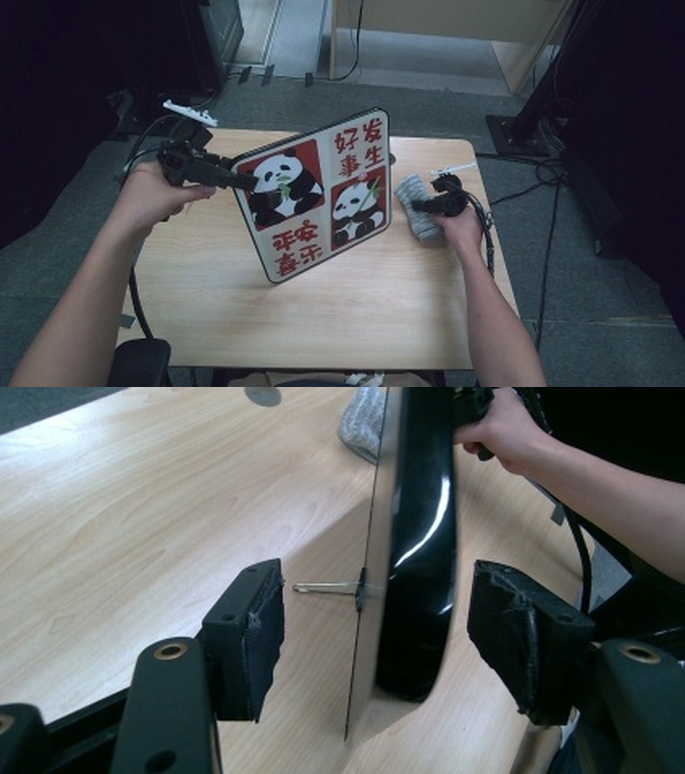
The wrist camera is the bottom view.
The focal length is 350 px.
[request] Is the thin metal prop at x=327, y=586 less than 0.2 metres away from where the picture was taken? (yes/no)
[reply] no
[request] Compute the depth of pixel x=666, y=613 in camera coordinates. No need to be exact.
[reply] about 46 centimetres
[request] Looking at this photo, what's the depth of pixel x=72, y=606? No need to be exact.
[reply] about 29 centimetres
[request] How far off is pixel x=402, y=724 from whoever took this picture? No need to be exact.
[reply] about 34 centimetres
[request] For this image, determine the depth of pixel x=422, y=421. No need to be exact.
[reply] about 8 centimetres
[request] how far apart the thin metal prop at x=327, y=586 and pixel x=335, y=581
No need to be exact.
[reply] about 1 centimetre
